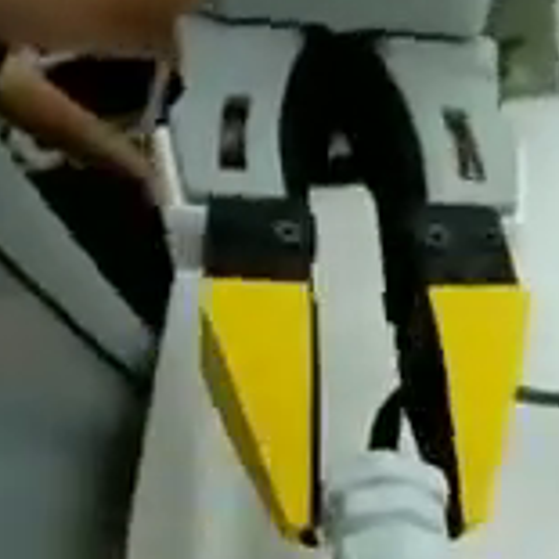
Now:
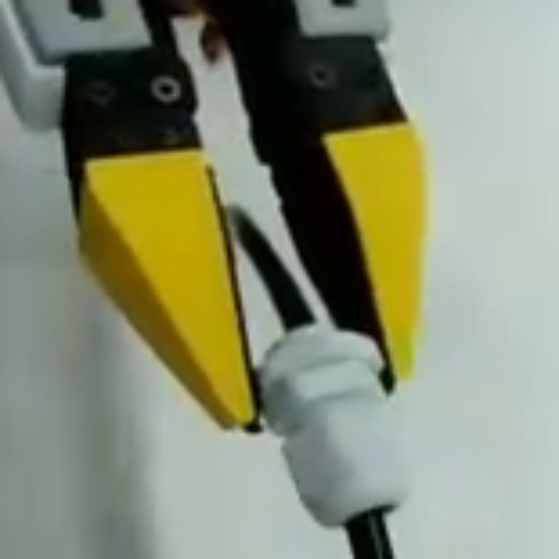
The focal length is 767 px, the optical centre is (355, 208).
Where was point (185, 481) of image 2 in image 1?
out of view
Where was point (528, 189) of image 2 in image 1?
out of view
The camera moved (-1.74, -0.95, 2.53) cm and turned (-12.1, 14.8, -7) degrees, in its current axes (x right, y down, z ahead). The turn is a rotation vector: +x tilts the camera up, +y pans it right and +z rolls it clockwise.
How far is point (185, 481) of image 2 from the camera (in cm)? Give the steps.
In image 1: out of view, so can't triangulate
Depth ≈ 25.4 cm
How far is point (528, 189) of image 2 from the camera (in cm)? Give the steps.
In image 1: out of view, so can't triangulate
Depth ≈ 42.3 cm
